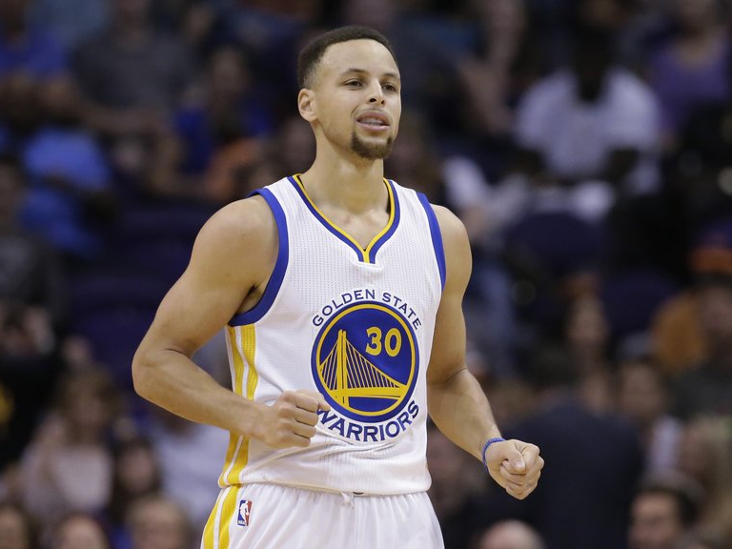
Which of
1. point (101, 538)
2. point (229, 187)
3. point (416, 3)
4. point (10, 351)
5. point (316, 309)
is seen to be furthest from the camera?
point (416, 3)

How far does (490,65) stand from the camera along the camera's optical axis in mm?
28123

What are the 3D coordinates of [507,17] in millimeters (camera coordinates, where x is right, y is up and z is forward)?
(1382, 2508, 27889)

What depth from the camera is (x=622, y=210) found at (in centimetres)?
2348

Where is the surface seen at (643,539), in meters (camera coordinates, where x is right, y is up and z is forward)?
(1.62, -1.55, 16.67)

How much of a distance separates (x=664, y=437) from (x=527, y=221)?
4813 mm

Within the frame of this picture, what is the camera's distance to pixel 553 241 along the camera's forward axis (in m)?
23.9

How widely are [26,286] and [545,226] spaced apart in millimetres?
4717

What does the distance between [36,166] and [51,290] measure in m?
2.06

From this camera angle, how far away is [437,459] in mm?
18499

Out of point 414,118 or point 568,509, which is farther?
point 414,118

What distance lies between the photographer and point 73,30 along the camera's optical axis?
89.0ft

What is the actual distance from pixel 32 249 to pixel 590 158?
251 inches

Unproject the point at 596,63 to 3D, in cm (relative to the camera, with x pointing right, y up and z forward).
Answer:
(213, 195, 2637)

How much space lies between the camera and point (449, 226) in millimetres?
10656

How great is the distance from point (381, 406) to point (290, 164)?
13256mm

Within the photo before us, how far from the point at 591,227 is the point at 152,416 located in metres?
4.75

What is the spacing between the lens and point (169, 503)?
57.1ft

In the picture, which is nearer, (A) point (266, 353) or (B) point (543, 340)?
(A) point (266, 353)

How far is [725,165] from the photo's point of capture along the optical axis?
2407 centimetres

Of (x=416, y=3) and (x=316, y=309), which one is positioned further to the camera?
(x=416, y=3)

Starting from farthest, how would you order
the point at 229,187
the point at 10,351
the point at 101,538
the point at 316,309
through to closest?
the point at 229,187 → the point at 10,351 → the point at 101,538 → the point at 316,309

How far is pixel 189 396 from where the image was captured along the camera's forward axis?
9.48m
